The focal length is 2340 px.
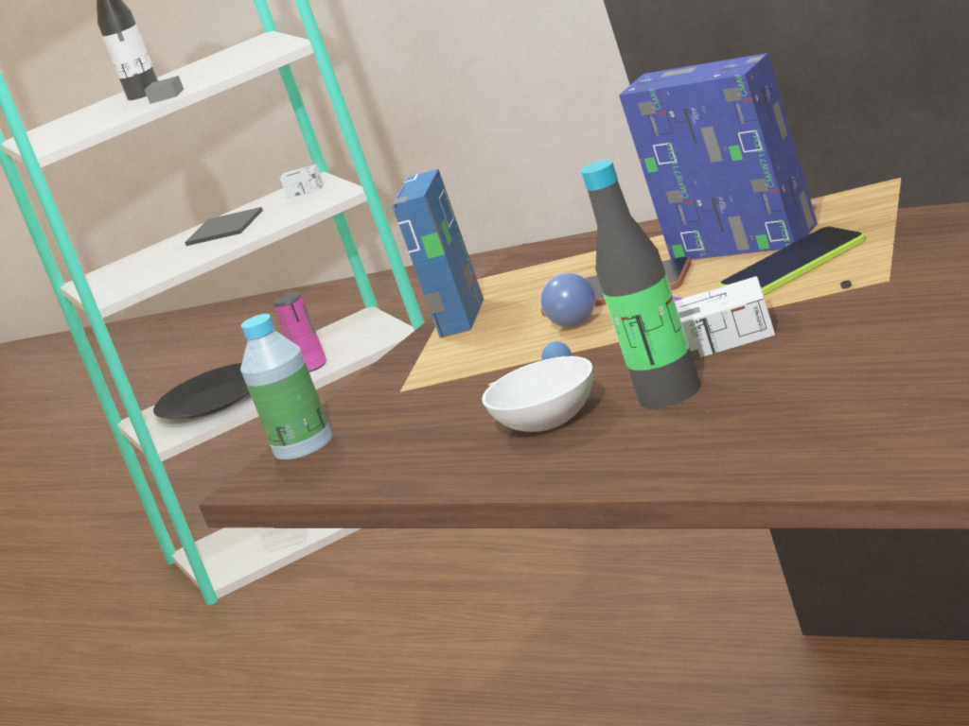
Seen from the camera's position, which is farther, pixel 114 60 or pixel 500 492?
pixel 114 60

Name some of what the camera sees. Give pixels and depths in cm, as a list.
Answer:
- box (719,158): 241.9 cm
- bottle (283,391): 231.0 cm

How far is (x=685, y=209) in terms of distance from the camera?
2.469 metres

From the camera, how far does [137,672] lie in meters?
3.817

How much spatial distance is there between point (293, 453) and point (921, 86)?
2.957 feet

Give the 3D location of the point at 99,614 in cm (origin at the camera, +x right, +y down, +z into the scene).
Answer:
(-67.3, 44.1, 408.8)

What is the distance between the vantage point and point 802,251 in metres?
2.383

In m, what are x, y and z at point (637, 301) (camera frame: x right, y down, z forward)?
(0.138, -0.056, 2.111)

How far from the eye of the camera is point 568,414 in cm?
216.9

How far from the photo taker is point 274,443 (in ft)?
7.673

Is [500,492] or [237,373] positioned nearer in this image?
[500,492]

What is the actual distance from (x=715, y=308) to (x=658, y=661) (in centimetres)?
116.8

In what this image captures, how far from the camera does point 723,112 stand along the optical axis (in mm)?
2391

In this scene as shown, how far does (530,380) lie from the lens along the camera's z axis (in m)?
2.247

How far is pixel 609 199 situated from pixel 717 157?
0.357 metres

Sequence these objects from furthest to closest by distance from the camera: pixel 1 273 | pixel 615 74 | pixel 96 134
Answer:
pixel 1 273 → pixel 615 74 → pixel 96 134

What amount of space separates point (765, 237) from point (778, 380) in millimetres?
349

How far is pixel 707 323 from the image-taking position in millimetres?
2219
